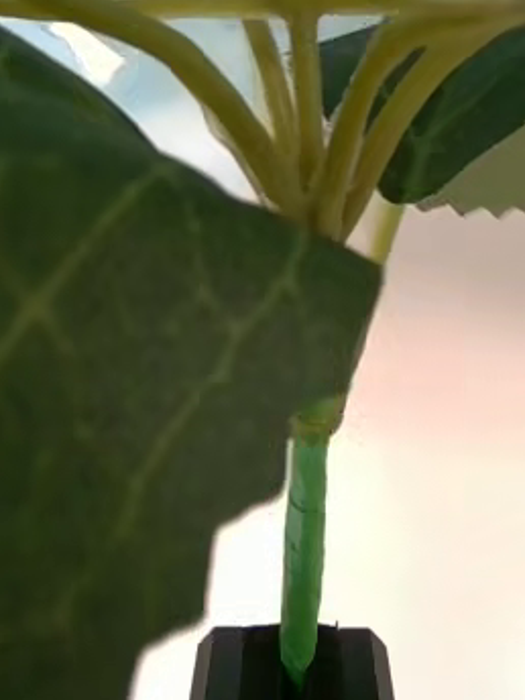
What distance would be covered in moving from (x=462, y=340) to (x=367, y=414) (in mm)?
46

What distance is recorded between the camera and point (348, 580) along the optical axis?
344 mm

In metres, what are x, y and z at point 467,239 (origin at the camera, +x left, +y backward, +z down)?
(-0.071, -0.274, -0.039)

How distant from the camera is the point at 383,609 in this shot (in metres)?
0.348

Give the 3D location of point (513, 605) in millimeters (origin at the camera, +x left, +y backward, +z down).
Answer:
(-104, -339, 105)

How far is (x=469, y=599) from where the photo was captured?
1.118 ft

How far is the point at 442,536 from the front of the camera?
32.8 centimetres

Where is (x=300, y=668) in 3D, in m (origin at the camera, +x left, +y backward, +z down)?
(-0.005, -0.099, 0.037)

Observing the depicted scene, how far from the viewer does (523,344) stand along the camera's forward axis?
28.9 centimetres

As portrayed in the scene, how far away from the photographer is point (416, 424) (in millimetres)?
308

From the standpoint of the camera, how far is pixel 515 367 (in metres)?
0.293

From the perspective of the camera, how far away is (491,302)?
28.3 cm

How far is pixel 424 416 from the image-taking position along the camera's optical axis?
0.306m
